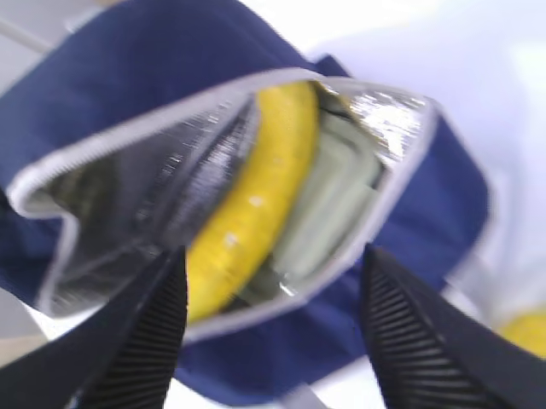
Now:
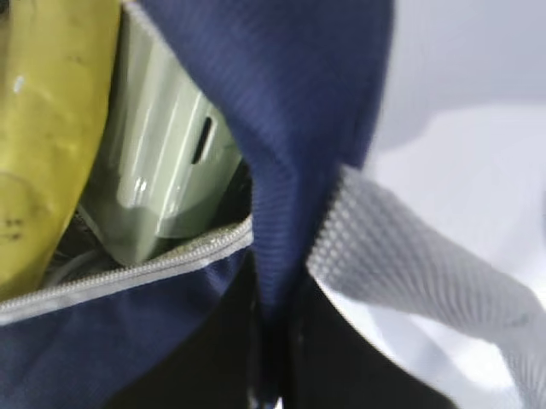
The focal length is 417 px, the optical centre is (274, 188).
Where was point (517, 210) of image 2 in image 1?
[499, 299]
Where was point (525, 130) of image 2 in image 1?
[503, 257]
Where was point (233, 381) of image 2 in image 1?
on the gripper
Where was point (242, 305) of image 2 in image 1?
on the gripper
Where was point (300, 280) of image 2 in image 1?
on the gripper
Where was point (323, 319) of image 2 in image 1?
on the gripper
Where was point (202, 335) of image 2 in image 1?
on the gripper
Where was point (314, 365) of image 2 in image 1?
on the gripper
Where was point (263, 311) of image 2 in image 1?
on the gripper
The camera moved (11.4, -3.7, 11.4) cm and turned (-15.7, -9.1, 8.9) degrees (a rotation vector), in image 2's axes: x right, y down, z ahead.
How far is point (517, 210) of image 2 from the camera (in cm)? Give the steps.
Same point in image 1: (499, 299)
Lens distortion: small
Without the rotation = (499, 299) rotated by (15.7, 9.1, -8.9) degrees = (593, 144)
Parallax in x = 593 − 517 = 76 px
Pixels from centre = 593 − 274 = 319 px
Depth = (focal length × move right − pixels from centre × move ahead) ÷ parallax = (417 × 11.4 − 319 × 11.4) ÷ 76 = (4753.8 − 3636.6) ÷ 76 = 1117.2 ÷ 76 = 14.7 cm
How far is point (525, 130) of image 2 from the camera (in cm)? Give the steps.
Same point in image 1: (503, 257)
Lens distortion: small
Without the rotation = (503, 257) rotated by (15.7, 9.1, -8.9) degrees = (599, 97)
Parallax in x = 599 − 525 = 74 px
Pixels from centre = 599 − 274 = 325 px
Depth = (focal length × move right − pixels from centre × move ahead) ÷ parallax = (417 × 11.4 − 325 × 11.4) ÷ 74 = (4753.8 − 3705) ÷ 74 = 1048.8 ÷ 74 = 14.2 cm
